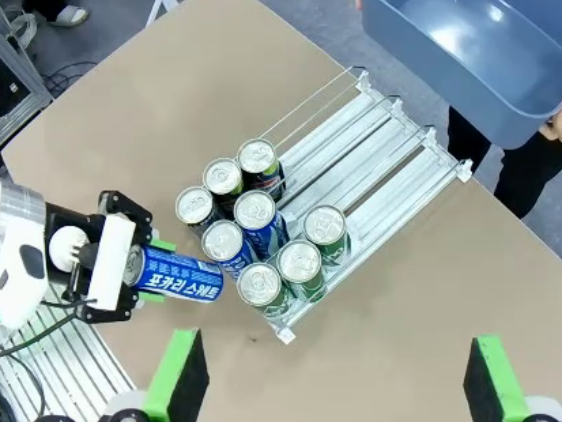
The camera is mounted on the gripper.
Q1. The spot at pixel 237,312 — depth? A rough figure will do.
A1. Around 70 centimeters.

Q2. Compared with the spot at pixel 94,31, is the spot at pixel 519,319 farther from the camera? Answer yes or no.
A2. No.

Q3. How far off is the spot at pixel 471,336 from whoever took this picture? A rough figure will do.
A3. Around 63 centimeters.

Q4. How far does the camera sit from the spot at pixel 109,388? A rough figure will do.
A4. Around 82 centimeters.

